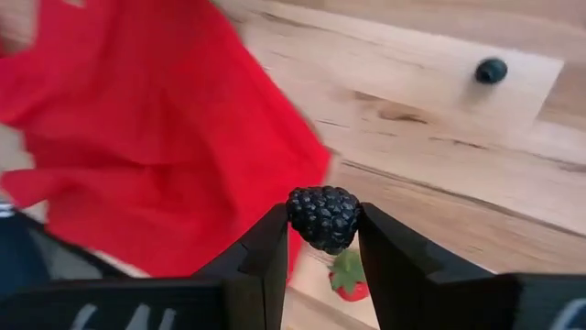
Input: How wide do my fingers need to spread to hold the small dark bumpy blackberry?
Output: 2.5 centimetres or so.
Input: Say the depth of the small dark bumpy blackberry.
Output: Around 10.0 centimetres.
Input: From where this photo was taken, how far away is the red cloth?
Output: I'd estimate 25.8 centimetres.
Input: Any idea how far the red cloth located at (x=174, y=145) is from the small dark bumpy blackberry located at (x=322, y=206)?
Output: I'd say 19.9 centimetres.
